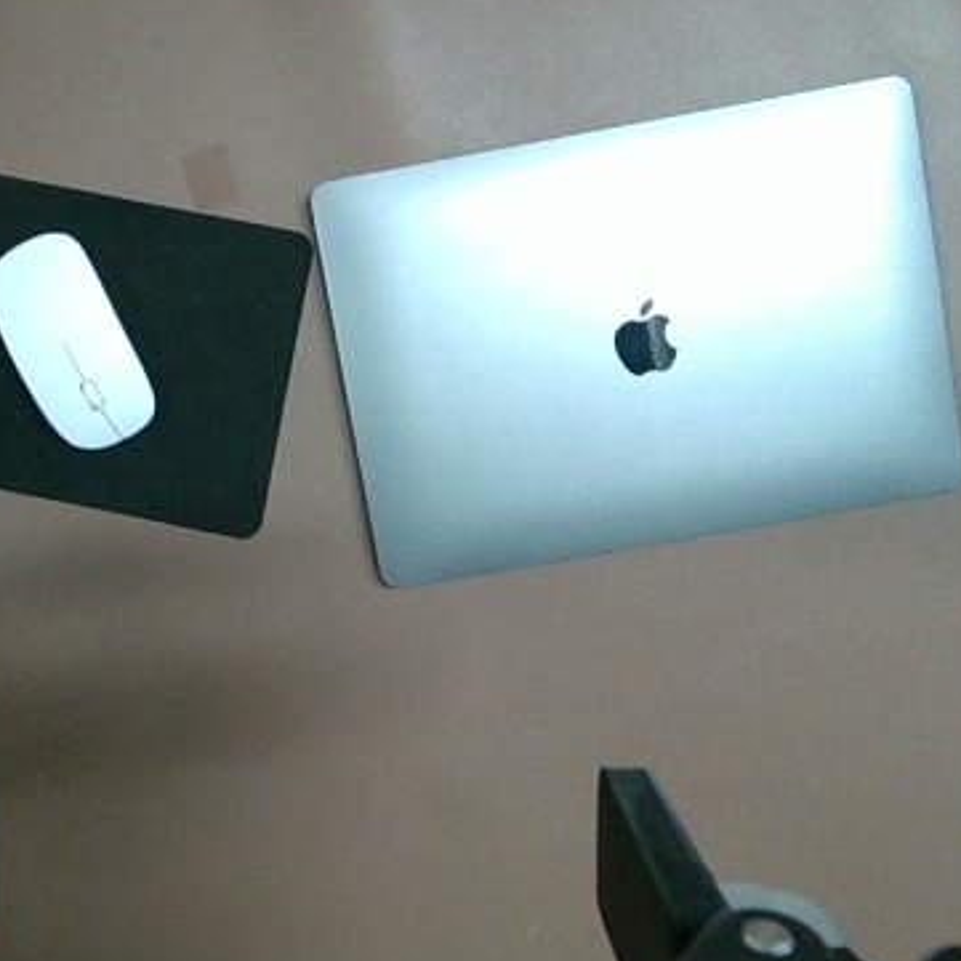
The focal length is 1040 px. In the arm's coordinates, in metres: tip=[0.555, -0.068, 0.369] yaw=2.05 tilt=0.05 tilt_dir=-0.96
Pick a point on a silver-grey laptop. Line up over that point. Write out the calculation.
Silver-grey laptop: at (618, 339)
Spot straight below the gripper: (379, 458)
Offset right in the image: about 0.122 m
Offset up in the image: about 0.059 m
Image right, in the arm's axes = (cos(yaw), sin(yaw)) = (cos(2.05), sin(2.05)) = (-0.461, 0.887)
Image up, in the arm's axes = (-sin(yaw), cos(yaw)) = (-0.887, -0.461)
Move = offset right * image right + offset up * image up = 0.122 * (-0.461, 0.887) + 0.059 * (-0.887, -0.461) = (-0.109, 0.081) m
New position = tip + move = (0.555, -0.068) + (-0.109, 0.081) = (0.446, 0.013) m
Distance to move = sqrt((-0.109)^2 + 0.081^2) = 0.136 m
Lined up already (within 0.02 m)? 0.136 >= 0.02, so no
